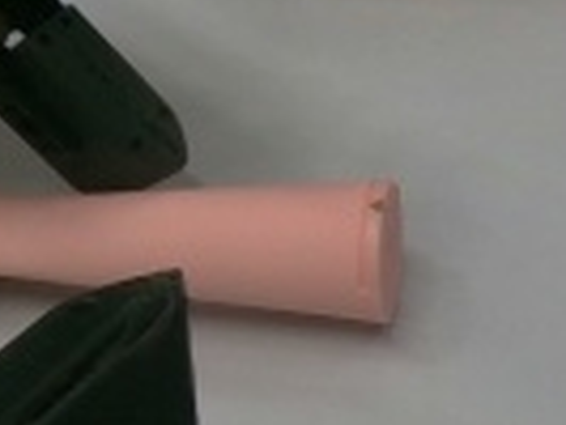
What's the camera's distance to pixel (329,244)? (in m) 0.187 m
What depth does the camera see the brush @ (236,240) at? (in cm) 19.5 cm
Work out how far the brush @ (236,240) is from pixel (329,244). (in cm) 2.0 cm
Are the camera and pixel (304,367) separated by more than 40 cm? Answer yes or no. no
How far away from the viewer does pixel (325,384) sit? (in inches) 7.8 in
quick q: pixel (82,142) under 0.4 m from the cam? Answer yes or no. yes
